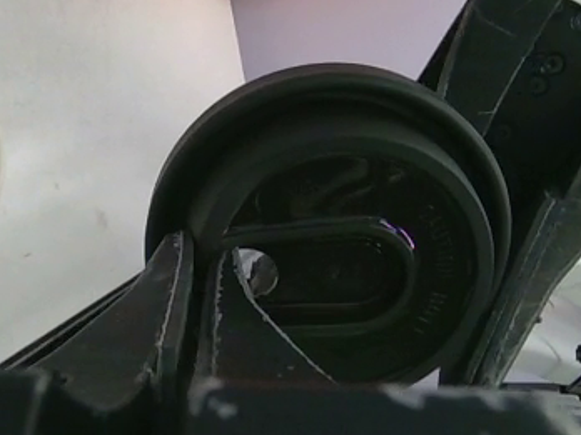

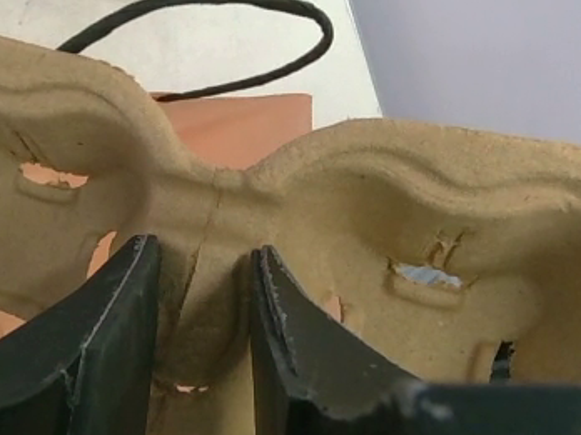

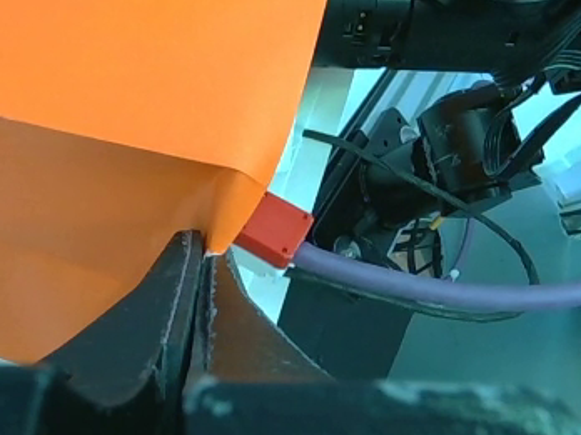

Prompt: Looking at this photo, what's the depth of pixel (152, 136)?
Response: 14.2 cm

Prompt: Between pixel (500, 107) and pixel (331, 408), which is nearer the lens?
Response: pixel (331, 408)

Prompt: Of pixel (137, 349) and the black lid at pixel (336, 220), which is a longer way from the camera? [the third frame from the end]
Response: the black lid at pixel (336, 220)

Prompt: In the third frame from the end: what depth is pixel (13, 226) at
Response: 41.8 cm

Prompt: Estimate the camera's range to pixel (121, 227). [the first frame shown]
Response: 53.2 cm

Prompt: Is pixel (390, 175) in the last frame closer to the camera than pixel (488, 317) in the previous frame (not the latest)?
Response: no

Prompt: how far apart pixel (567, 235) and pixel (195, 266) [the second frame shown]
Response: 8.0 cm

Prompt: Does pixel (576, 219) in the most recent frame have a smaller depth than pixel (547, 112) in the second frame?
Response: no

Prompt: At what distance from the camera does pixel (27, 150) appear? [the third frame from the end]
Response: 43.1 cm

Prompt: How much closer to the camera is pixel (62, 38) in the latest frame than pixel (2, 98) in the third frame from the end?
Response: 26.2 cm

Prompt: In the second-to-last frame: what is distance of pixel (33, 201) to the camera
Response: 17.9 cm

